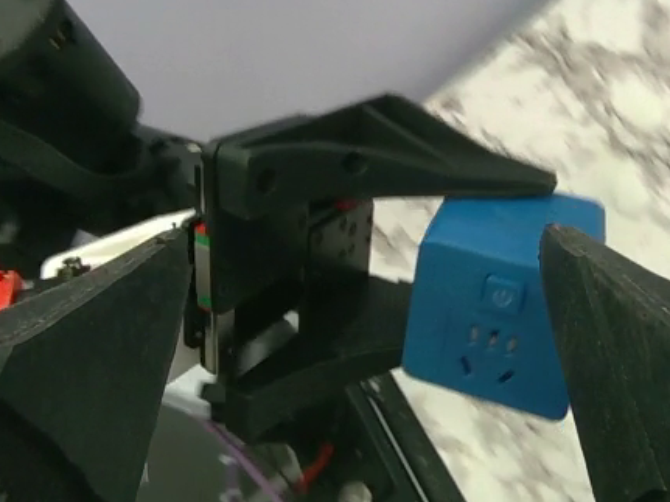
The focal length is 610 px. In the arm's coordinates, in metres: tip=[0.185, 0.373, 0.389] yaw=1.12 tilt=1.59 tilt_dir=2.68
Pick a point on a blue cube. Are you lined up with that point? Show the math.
Blue cube: at (478, 341)
Spot straight below the gripper: (484, 357)
Gap right in the image ~ -0.001 m
Gap up in the image ~ 0.004 m
Image right, in the arm's axes = (cos(yaw), sin(yaw)) = (cos(1.12), sin(1.12)) = (0.436, 0.900)
Image up, in the arm's axes = (-sin(yaw), cos(yaw)) = (-0.900, 0.436)
Move = gap right * image right + gap up * image up = -0.001 * (0.436, 0.900) + 0.004 * (-0.900, 0.436) = (-0.004, 0.001) m
New position = tip + move = (0.185, 0.373) + (-0.004, 0.001) = (0.181, 0.374) m
Length of the move = sqrt((-0.004)**2 + 0.001**2) = 0.004 m
Lined up (within 0.02 m)? 0.004 < 0.02, so yes
